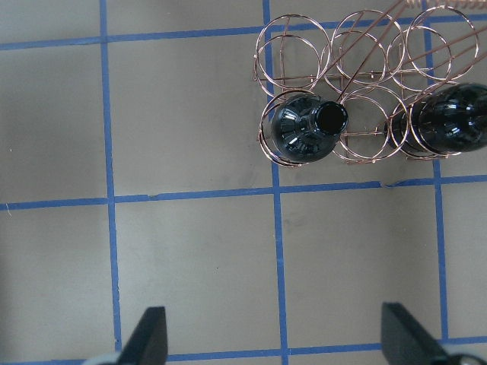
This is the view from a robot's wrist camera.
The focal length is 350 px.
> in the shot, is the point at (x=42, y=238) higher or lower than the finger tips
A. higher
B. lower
A.
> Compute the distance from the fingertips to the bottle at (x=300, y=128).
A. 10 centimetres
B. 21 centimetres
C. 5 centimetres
B.
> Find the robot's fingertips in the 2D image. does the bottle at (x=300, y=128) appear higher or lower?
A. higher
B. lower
A.
